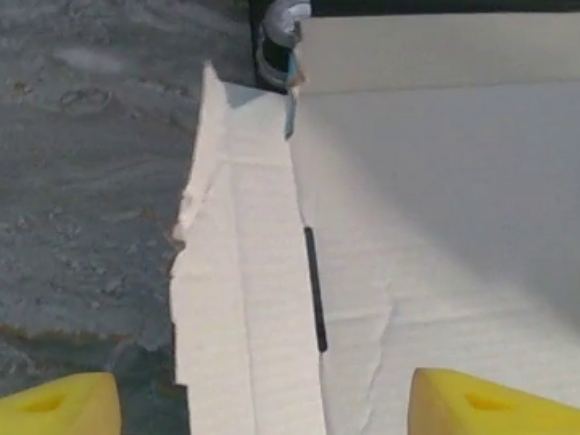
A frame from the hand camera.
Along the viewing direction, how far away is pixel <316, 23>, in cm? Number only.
21.4
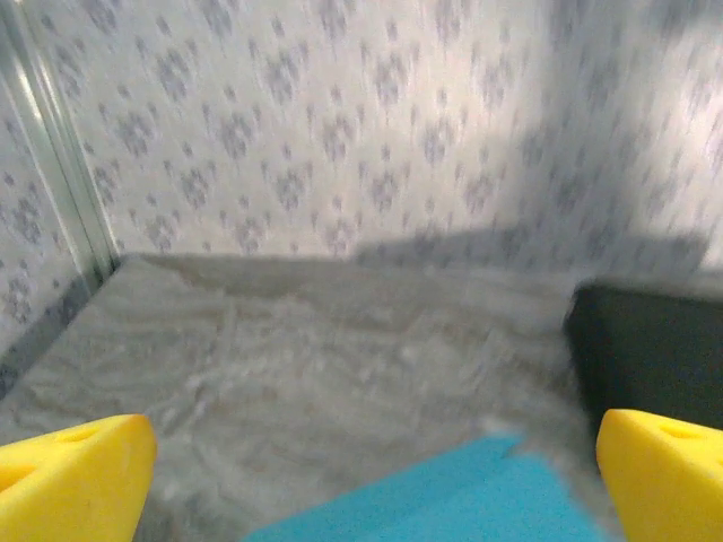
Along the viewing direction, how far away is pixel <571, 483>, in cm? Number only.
33.8
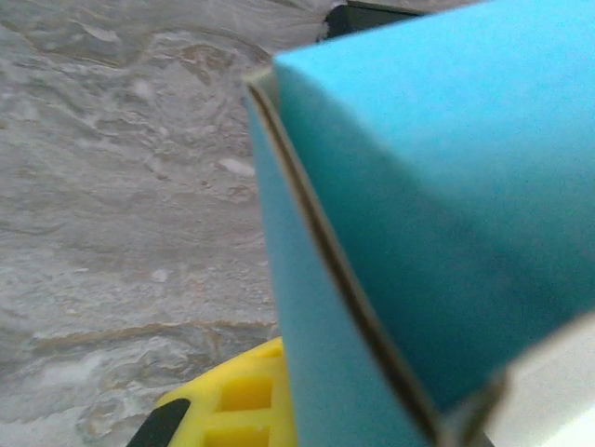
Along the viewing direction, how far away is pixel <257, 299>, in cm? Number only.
29.0
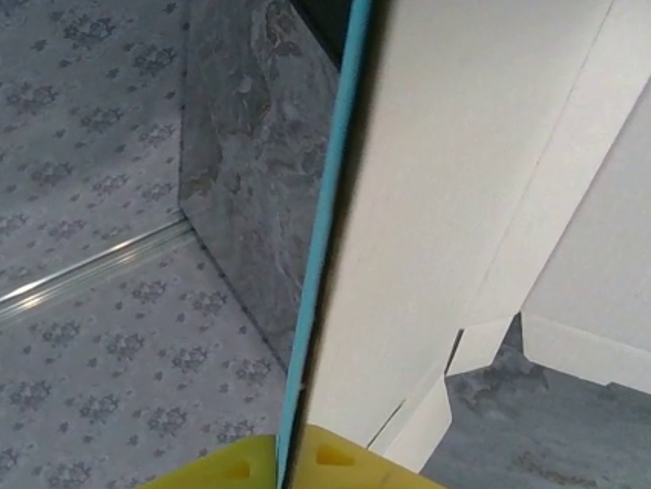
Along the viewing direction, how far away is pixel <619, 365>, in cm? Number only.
25.6
